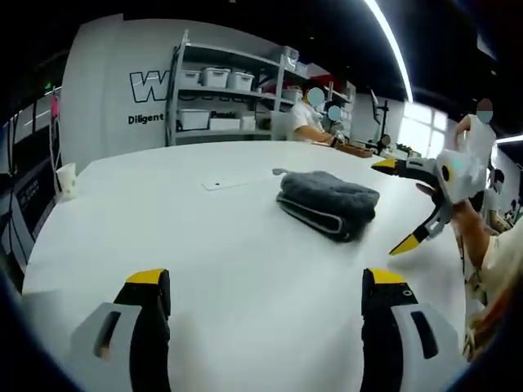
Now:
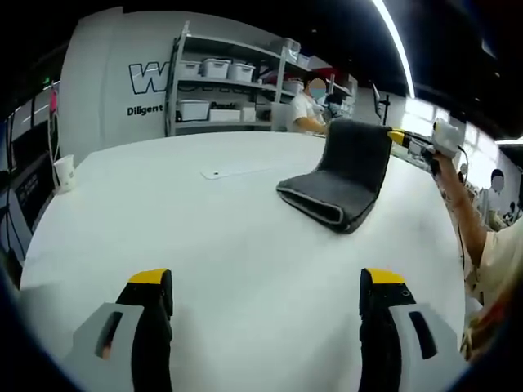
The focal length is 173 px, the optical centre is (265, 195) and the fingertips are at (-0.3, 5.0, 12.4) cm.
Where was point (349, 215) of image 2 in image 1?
[348, 224]
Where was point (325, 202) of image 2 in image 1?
[324, 212]
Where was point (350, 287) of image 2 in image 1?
[350, 294]
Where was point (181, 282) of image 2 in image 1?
[180, 292]
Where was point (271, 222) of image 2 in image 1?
[271, 232]
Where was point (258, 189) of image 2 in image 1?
[258, 200]
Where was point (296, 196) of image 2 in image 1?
[295, 206]
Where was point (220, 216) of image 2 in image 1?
[220, 226]
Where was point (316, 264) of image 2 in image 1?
[316, 272]
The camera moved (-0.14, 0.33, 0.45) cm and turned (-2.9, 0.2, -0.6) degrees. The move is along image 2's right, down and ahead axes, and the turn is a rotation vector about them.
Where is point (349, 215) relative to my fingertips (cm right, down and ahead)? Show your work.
In image 1: (348, 224)
Lens distortion: small
Without the rotation = (348, 224) rotated by (2.9, -0.2, 0.6) degrees = (346, 216)
Disparity in x = 346 - 349 = -3 px, too small to triangulate
Depth by eye ≈ 25.1 cm
Right of the camera ≈ 13.4 cm
Down from the camera ≈ 3.2 cm
Offset = (right, down, depth) - fingertips = (13.4, 3.2, 25.1) - (-0.3, 5.0, 12.4) = (13.7, -1.8, 12.7) cm
Would closing now pinch that exact spot? no
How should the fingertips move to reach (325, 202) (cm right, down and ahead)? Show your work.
In image 1: (324, 212)
Lens distortion: small
Without the rotation = (324, 212) rotated by (2.9, -0.2, 0.6) degrees = (323, 204)
Disparity in x = 323 - 325 = -2 px, too small to triangulate
Depth by eye ≈ 27.3 cm
Right of the camera ≈ 10.0 cm
Down from the camera ≈ 1.2 cm
Offset = (right, down, depth) - fingertips = (10.0, 1.2, 27.3) - (-0.3, 5.0, 12.4) = (10.3, -3.8, 14.9) cm
Would closing now pinch that exact spot? no
